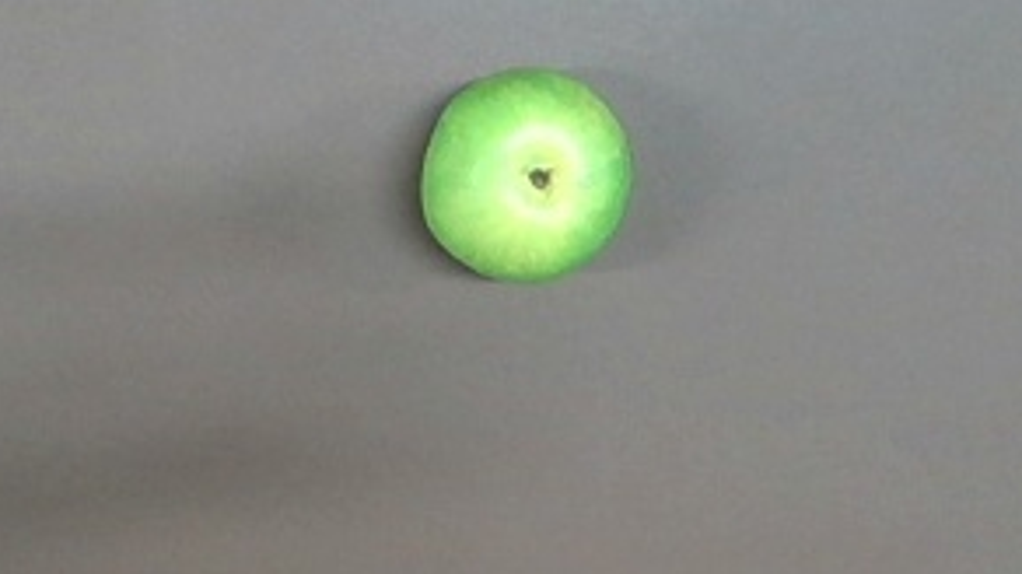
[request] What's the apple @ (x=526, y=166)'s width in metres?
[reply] 0.078 meters, roughly.
